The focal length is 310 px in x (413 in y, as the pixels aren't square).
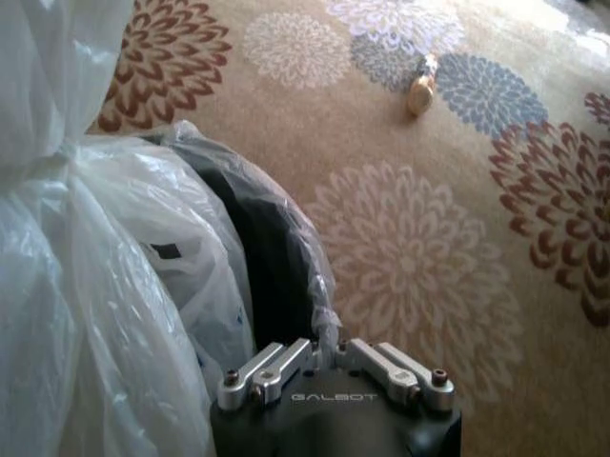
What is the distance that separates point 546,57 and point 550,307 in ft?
3.026

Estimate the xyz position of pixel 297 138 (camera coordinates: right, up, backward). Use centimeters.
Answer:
(-2.7, 17.2, -72.9)

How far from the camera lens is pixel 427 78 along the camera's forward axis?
0.831 metres

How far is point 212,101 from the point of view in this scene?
0.748 meters

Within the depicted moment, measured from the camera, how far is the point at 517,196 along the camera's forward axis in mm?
738

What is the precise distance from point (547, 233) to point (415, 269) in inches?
13.70

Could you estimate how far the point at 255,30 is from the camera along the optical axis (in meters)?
0.944

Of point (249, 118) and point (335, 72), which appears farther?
point (335, 72)

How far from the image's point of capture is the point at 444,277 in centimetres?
59.1

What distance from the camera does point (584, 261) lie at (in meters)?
0.665

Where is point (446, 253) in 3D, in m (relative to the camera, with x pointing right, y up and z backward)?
(0.275, -0.026, -0.622)

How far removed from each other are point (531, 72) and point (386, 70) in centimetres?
55.3

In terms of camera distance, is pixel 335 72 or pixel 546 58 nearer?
pixel 335 72

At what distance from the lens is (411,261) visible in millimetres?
599

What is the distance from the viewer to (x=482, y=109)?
2.976ft

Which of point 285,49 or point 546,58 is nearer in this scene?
point 285,49

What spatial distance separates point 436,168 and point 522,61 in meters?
0.679
